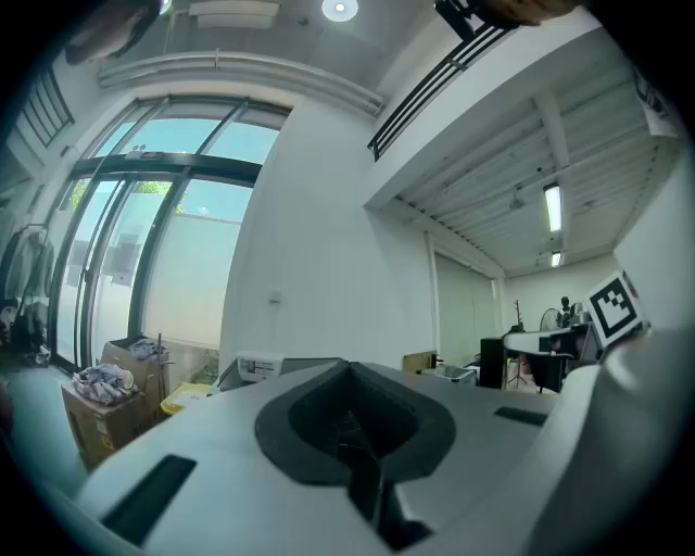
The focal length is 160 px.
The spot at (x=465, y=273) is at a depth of 2.87 metres.
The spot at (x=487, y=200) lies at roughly 1.68 metres from the camera.
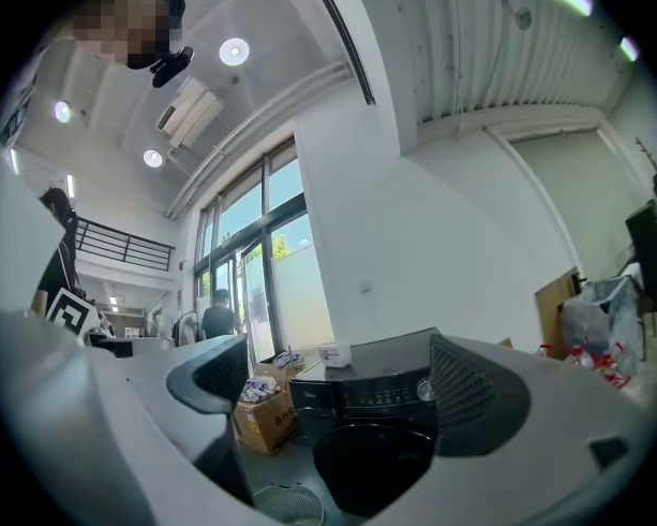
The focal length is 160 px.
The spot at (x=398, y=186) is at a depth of 1.37 metres.
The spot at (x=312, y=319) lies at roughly 1.88 metres from the camera.
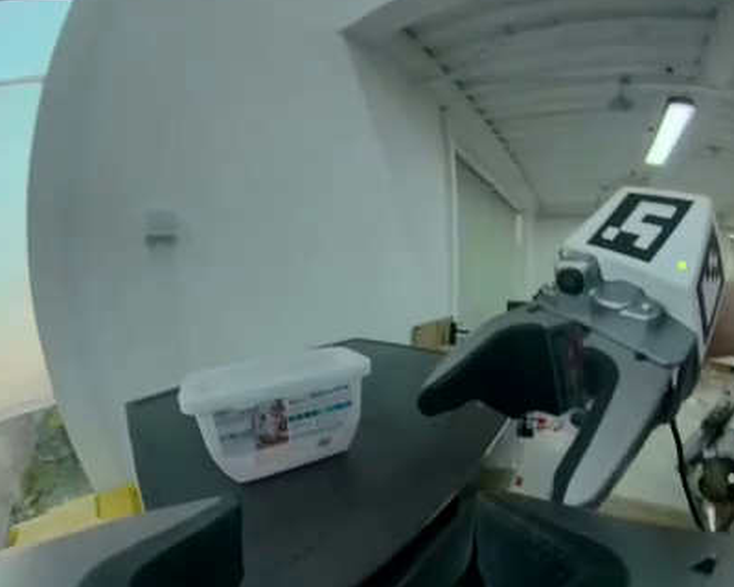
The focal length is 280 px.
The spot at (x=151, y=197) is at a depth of 0.69 metres.
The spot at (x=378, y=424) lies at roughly 0.30 metres from the camera.
